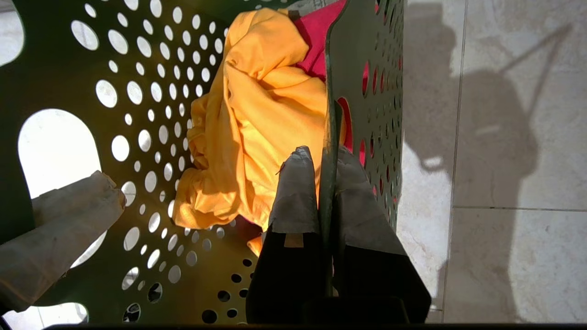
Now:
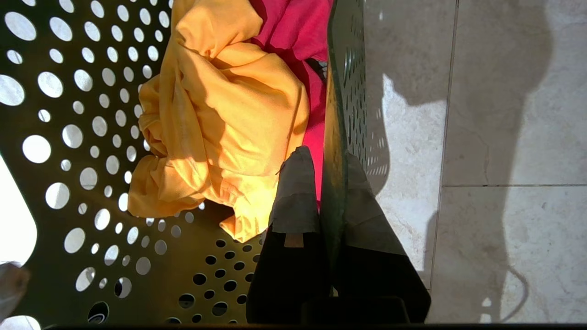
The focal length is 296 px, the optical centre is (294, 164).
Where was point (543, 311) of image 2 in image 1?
out of view
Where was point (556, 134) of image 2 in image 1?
[553, 163]
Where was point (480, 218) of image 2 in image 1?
[489, 239]
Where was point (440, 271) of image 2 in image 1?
[452, 291]
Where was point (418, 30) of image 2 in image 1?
[431, 72]
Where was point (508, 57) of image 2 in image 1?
[507, 96]
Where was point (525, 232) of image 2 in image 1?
[531, 254]
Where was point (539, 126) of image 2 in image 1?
[537, 155]
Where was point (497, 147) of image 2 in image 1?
[501, 172]
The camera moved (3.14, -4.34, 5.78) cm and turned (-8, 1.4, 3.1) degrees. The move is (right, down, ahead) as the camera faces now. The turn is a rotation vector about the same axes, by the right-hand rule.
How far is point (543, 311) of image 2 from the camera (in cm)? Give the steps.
In image 1: out of view, so can't triangulate
Depth ≈ 48.3 cm
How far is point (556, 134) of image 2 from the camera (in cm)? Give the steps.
In image 1: (553, 163)
Lens distortion: small
With the camera's turn undone = (553, 163) rotated by (8, -1.4, -3.1) degrees = (542, 108)
Shift in y = 108 - 134 = -26 px
Pixels from centre = 108 - 164 = -56 px
Depth = (focal length × move down - pixels from centre × move ahead) / shift = (296 × (-4.34) - (-56) × 5.78) / (-26) = (-1284.64 - (-323.68)) / (-26) = -960.96 / (-26) = 37.0 cm
